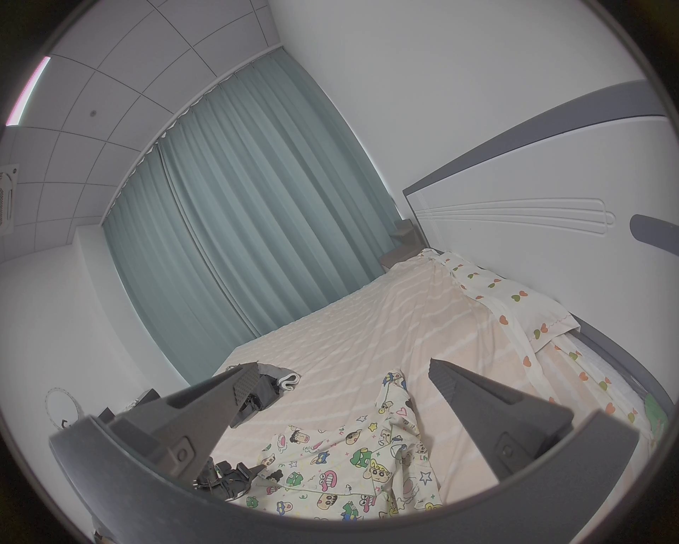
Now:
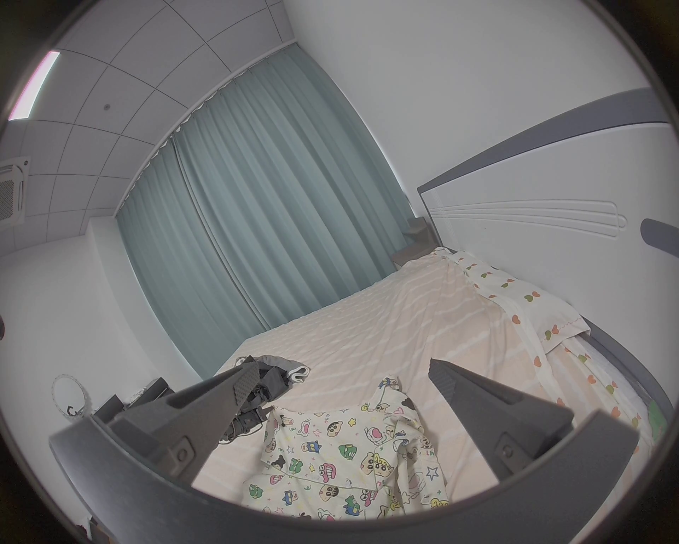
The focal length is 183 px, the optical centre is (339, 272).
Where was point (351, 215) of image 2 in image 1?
[338, 219]
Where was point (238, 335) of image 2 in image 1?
[228, 343]
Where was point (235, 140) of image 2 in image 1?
[221, 145]
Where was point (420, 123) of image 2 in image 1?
[404, 125]
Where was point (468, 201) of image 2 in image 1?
[453, 203]
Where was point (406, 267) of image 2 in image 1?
[393, 269]
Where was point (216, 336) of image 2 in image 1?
[206, 345]
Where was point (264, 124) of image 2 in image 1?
[249, 129]
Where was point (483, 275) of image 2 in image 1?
[469, 276]
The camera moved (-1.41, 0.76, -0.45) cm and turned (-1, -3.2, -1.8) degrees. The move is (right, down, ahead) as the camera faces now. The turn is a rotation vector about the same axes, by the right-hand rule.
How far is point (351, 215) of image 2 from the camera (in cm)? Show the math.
In image 1: (338, 219)
Lens distortion: small
Corrected for the turn = (338, 219) rotated by (1, 3.2, 1.8) degrees = (350, 216)
Parallax in x = 350 - 351 = -1 px, too small to triangulate
Depth by eye ≈ 151.5 cm
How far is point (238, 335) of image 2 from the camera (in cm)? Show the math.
In image 1: (228, 343)
Lens distortion: too large to triangulate
Depth by eye ≈ 182.7 cm
